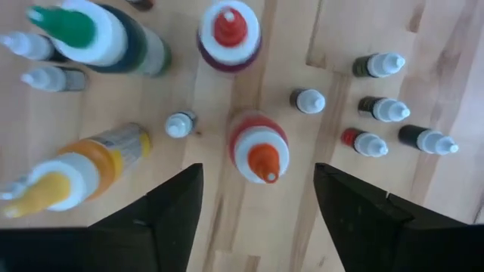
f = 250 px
If the orange-tipped bottle at 258,139 tows the yellow bottle at 69,180 behind it, which way is the pair heading in the image, left or right?
Right

Suppose two grippers wait at opposite side edges of the image. Which one, right or left, has the longer reach to the yellow bottle at 69,180?
Right

If you index the photo as a matrix with rows counted from the top, does the yellow bottle at 69,180 sit in a later row than the orange-tipped bottle at 258,139?
Yes

